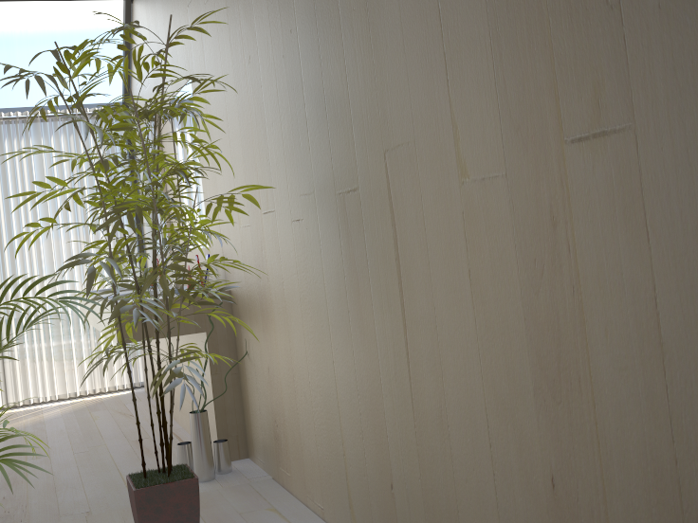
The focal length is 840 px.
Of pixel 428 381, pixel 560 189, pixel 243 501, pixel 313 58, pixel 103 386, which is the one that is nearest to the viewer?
pixel 560 189

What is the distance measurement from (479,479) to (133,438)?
10.1 feet

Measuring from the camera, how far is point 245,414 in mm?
3852

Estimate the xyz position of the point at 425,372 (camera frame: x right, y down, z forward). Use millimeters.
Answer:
(185, 270, 2076)

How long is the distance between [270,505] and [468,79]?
78.6 inches

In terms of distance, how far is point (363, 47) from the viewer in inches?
86.0

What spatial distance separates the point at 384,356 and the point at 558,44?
1092 mm

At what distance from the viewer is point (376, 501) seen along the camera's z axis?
97.5 inches

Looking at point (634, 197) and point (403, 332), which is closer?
point (634, 197)

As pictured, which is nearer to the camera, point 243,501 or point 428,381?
point 428,381

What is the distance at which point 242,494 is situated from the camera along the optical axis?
3.34 meters

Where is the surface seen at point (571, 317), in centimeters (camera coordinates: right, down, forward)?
(39, 10, 151)

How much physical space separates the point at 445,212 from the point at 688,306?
0.71 metres

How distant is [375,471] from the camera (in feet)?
8.06

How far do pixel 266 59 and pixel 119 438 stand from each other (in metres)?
2.54

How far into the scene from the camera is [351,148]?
2.34 metres

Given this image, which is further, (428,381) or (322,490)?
(322,490)

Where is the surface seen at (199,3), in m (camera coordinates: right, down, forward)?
(-0.69, -1.20, 3.81)

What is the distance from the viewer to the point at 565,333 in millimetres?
1531

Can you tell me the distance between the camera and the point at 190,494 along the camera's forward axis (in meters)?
2.63

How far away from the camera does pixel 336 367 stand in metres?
2.66

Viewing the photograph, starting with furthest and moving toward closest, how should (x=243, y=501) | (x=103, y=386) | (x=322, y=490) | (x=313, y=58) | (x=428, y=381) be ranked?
(x=103, y=386) → (x=243, y=501) → (x=322, y=490) → (x=313, y=58) → (x=428, y=381)

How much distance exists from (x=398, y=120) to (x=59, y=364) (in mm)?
4597
